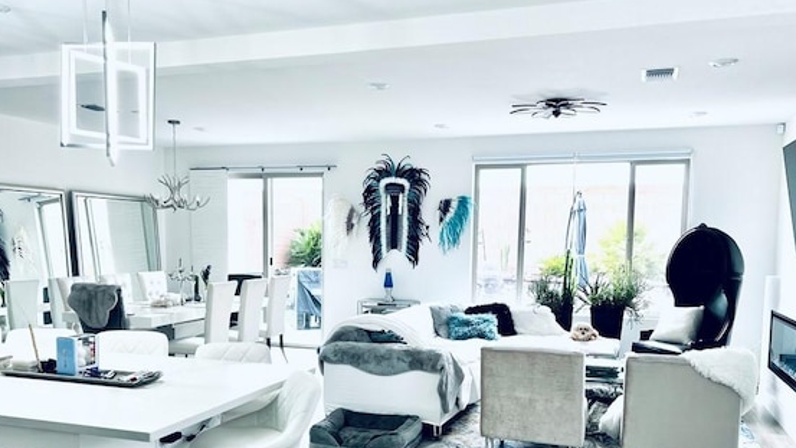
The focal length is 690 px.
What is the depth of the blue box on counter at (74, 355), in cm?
272.7
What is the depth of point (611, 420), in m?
4.33
